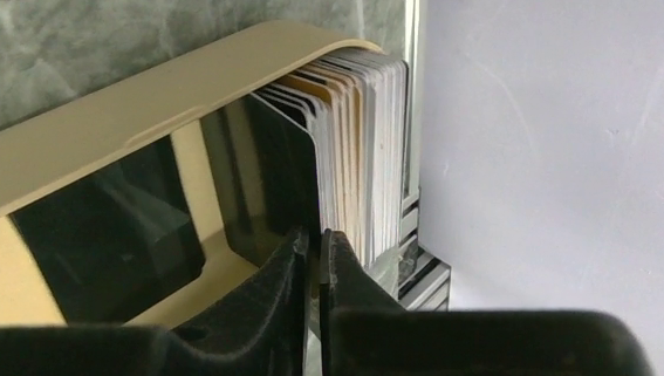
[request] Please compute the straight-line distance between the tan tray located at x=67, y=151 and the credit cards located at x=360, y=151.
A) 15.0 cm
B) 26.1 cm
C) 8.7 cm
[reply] C)
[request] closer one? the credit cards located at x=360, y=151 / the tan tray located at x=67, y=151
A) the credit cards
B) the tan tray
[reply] B)
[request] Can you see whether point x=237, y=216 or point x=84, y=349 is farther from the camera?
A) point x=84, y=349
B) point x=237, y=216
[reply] B)
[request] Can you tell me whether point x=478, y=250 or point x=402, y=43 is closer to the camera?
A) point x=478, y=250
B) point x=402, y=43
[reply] B)
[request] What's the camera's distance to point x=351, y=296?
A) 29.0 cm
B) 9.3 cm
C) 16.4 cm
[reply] B)
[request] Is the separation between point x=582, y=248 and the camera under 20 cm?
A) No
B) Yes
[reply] A)
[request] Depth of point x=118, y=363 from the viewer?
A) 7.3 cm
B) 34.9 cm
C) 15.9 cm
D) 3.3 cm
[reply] D)
